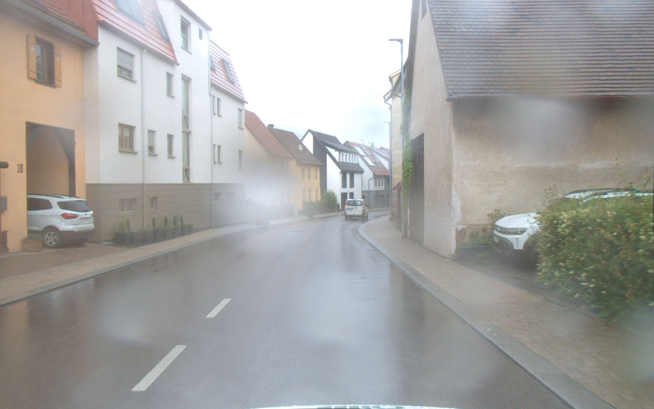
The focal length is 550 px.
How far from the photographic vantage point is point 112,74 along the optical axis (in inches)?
833

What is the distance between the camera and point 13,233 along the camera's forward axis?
1620cm

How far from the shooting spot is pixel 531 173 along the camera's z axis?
48.1 ft

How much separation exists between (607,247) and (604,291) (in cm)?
86

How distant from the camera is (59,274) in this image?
12414 millimetres

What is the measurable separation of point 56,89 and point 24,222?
14.6 feet

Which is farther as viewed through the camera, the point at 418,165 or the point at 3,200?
the point at 418,165

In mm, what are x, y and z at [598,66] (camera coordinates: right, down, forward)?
(7081, -3407, 14643)

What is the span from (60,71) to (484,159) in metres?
14.2

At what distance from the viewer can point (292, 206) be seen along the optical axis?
56380 millimetres

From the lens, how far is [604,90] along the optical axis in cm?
1406

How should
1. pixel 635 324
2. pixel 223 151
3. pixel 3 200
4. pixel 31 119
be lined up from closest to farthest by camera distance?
pixel 635 324, pixel 3 200, pixel 31 119, pixel 223 151

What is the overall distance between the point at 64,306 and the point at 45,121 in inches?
227

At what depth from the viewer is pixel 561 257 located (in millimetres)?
7918

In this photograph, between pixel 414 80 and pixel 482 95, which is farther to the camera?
pixel 414 80

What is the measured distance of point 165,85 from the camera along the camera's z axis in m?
26.2

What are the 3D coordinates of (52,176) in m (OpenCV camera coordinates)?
(-10.00, -0.83, 19.63)

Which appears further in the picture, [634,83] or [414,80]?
[414,80]

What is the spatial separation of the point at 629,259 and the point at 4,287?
1050 centimetres

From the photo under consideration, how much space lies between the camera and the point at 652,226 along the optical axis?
5.67 meters

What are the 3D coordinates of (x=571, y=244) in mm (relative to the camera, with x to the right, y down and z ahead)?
(3235, 555, 7457)

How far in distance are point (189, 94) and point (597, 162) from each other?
21.8m

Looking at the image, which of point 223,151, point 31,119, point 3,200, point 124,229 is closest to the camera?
point 3,200
